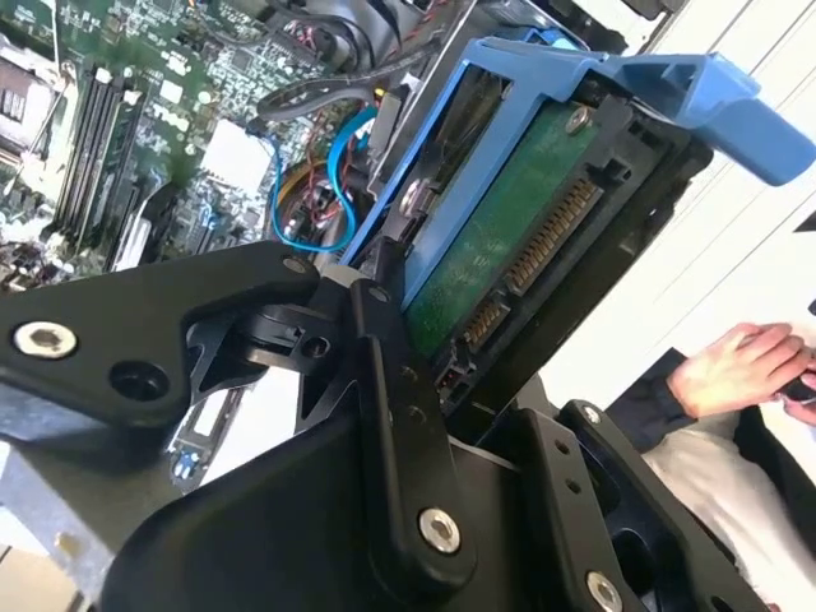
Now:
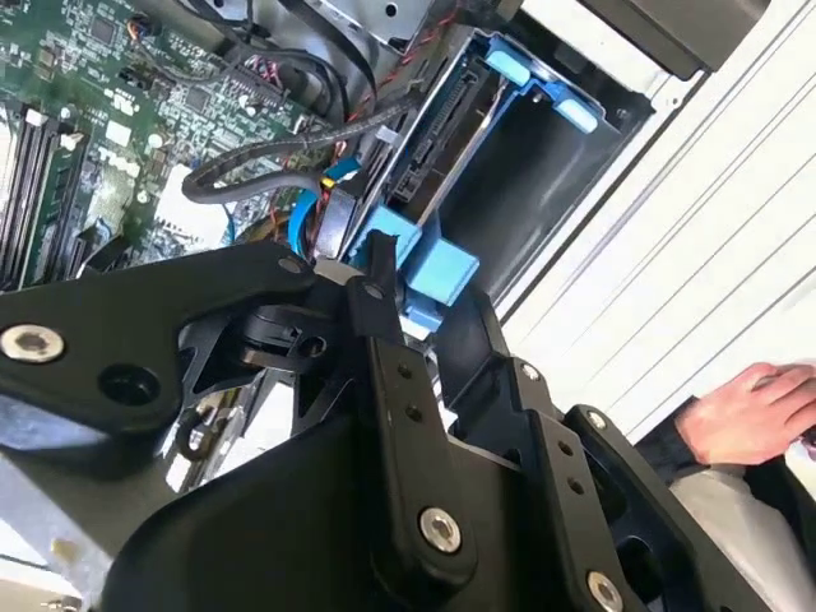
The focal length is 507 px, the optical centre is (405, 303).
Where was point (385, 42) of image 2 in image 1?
[410, 2]
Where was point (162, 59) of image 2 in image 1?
[213, 25]
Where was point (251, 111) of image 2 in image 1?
[288, 71]
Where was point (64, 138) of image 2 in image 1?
[127, 93]
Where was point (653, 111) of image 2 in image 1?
[626, 46]
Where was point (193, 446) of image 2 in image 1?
hidden
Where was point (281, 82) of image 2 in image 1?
[314, 45]
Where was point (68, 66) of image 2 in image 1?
[131, 31]
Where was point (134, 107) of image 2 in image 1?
[186, 68]
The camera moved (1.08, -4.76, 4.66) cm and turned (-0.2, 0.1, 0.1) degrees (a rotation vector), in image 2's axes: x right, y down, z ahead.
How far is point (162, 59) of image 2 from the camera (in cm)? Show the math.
Match in image 1: (213, 25)
Lens distortion: small
With the camera's turn undone = (213, 25) rotated by (0.2, -0.1, -0.1) degrees = (211, 23)
Shift in x = 211 - 162 = 49 px
Pixels from centre = 211 - 405 = -194 px
Depth = (focal length * move right - pixels from centre * move ahead) / shift = (507 * 1.08 - (-194) * 4.66) / 49 = (547.56 - (-904.04)) / 49 = 1451.6 / 49 = 29.6 cm
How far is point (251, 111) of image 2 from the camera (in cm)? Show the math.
Match in image 1: (288, 71)
Lens distortion: small
With the camera's turn undone = (288, 71) rotated by (0.2, -0.1, -0.1) degrees = (286, 69)
Shift in y = 69 - 111 = -42 px
Pixels from centre = 69 - 303 = -234 px
Depth = (focal length * move down - pixels from centre * move ahead) / shift = (507 * (-4.76) - (-234) * 4.66) / (-42) = (-2413.32 - (-1090.44)) / (-42) = -1322.88 / (-42) = 31.5 cm
